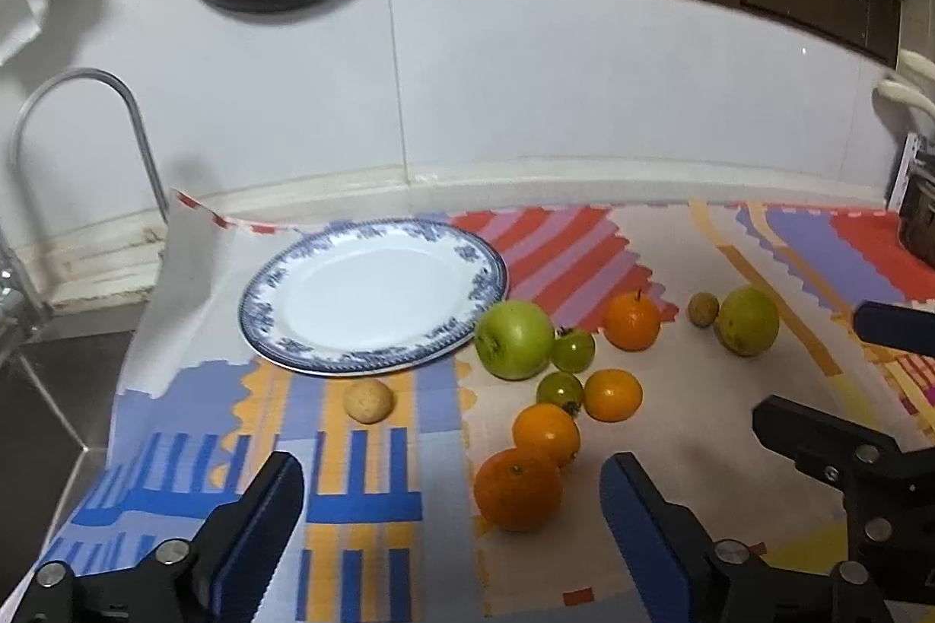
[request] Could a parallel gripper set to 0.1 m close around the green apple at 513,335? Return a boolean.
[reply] True
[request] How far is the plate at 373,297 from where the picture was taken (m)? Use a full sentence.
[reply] Seen from the camera, the plate at 373,297 lies at a depth of 0.374 m.
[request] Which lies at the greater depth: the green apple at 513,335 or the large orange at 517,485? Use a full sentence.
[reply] From the camera's viewpoint, the farther of the green apple at 513,335 and the large orange at 517,485 is the green apple.
